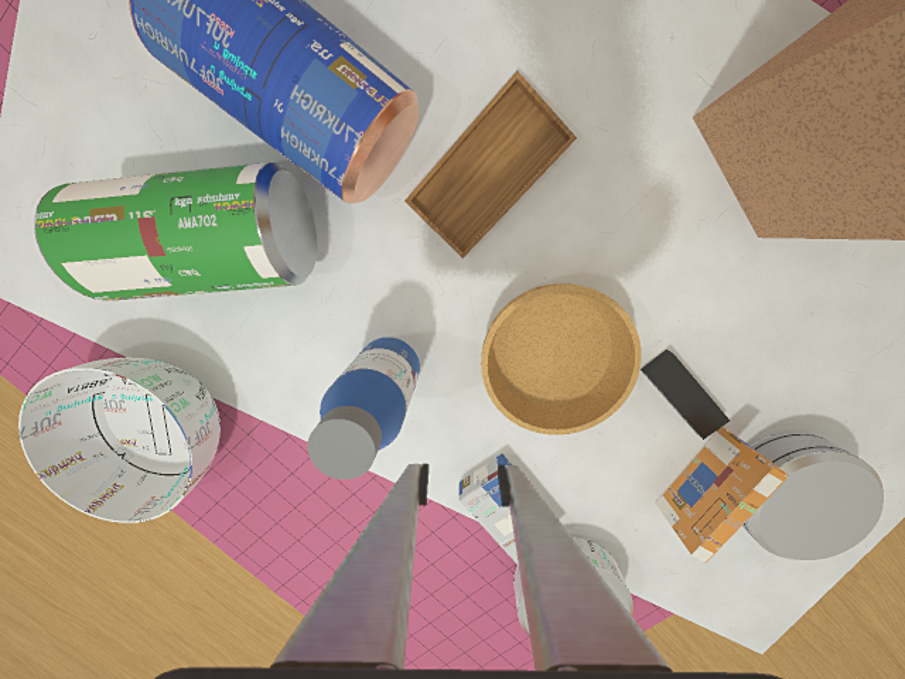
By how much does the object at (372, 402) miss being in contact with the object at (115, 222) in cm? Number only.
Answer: 5.4
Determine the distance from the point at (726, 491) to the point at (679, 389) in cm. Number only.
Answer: 6.9
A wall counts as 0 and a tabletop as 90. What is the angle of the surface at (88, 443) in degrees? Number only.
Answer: 19
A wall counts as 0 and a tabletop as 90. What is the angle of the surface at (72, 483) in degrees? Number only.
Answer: 3
